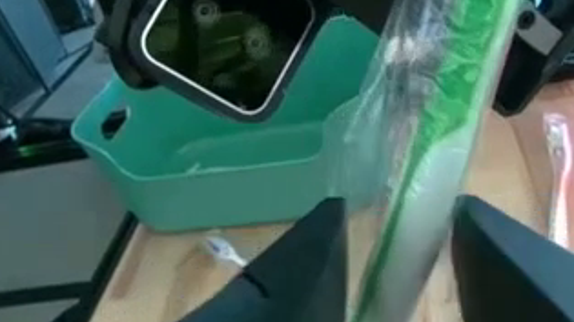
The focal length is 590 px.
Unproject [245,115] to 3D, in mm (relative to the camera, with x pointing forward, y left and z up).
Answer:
(185, 12, 14)

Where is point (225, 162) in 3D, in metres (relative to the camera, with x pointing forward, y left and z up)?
(0.645, 0.064, -0.001)

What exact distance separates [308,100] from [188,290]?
0.239m

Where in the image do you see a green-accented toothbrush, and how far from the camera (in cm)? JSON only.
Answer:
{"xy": [460, 39], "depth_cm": 9.0}

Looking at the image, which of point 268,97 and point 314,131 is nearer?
point 268,97

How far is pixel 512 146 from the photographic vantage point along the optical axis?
0.535m

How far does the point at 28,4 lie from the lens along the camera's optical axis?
11.196ft

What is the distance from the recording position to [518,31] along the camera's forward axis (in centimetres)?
17.8

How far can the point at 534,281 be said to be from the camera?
7.1 cm

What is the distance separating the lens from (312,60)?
1.996 feet

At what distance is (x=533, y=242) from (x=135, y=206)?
0.494m

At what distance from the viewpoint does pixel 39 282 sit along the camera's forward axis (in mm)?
2015

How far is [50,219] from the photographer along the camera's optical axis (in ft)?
7.617

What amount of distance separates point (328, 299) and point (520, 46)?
5.53 inches

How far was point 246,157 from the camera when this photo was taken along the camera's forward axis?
643 millimetres

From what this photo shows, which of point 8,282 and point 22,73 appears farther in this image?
point 22,73

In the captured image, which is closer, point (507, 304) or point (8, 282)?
point (507, 304)

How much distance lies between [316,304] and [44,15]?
12.518ft
